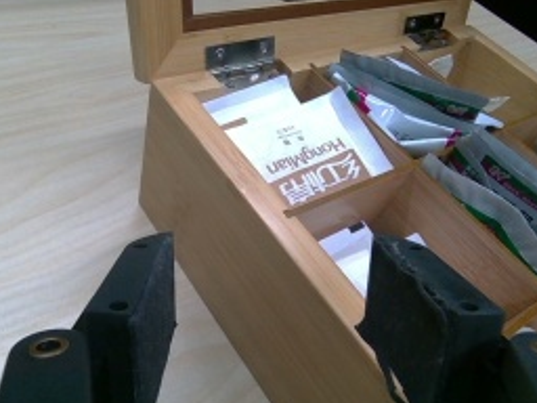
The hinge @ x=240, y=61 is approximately 2 cm in width.
